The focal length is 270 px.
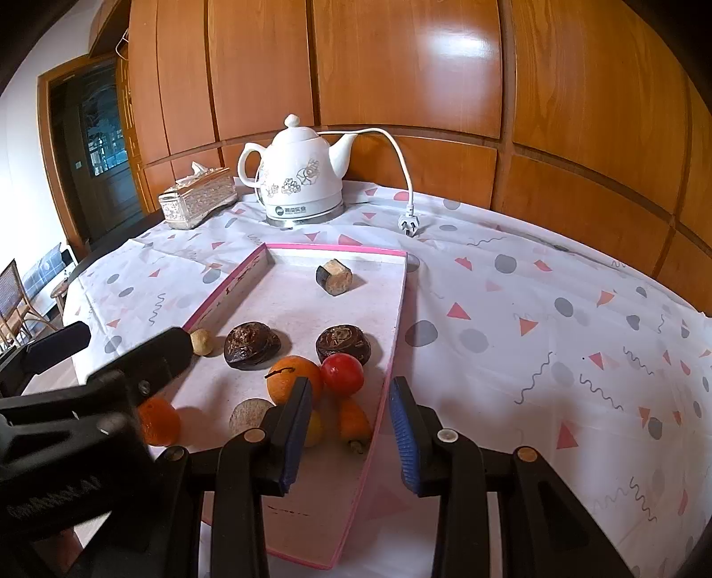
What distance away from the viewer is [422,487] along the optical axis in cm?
6.3

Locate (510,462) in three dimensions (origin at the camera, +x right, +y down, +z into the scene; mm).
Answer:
(49, 46, 64)

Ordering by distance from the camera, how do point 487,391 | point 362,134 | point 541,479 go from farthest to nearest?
1. point 362,134
2. point 487,391
3. point 541,479

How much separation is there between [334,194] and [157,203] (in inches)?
45.90

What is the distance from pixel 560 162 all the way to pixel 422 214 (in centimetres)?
27.9

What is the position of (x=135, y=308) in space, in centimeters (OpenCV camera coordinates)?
(-30.1, -0.4, 30.1)

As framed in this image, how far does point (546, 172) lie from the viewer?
12.88 inches

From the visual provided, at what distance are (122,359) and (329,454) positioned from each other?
139 millimetres

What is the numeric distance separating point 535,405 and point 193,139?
1.063 m

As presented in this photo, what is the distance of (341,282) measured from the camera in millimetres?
280

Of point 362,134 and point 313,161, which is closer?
point 313,161

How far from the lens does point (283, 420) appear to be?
8.5 cm

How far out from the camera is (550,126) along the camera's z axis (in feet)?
0.889

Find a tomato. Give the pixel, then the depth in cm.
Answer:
(341, 375), 16.9 cm

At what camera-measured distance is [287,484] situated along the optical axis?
6.5 cm

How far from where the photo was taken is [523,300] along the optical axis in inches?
11.06

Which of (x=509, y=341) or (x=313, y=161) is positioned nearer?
(x=509, y=341)

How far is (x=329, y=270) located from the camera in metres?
0.274
